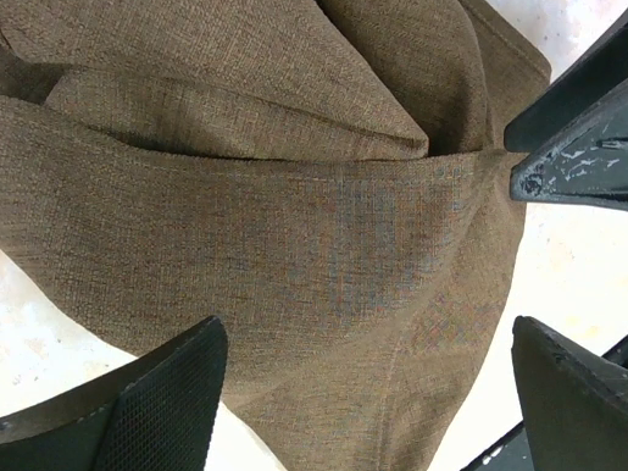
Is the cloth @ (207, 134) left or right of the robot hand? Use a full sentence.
For alignment with the cloth @ (207, 134), the direction of travel is left.

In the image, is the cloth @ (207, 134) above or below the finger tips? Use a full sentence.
In the image, the cloth @ (207, 134) is above the finger tips.

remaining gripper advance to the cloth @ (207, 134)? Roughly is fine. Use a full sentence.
The remaining forward travel before the fingers are even with the cloth @ (207, 134) is 0.08 meters.

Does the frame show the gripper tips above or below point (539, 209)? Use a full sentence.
In the frame, the gripper tips are below point (539, 209).

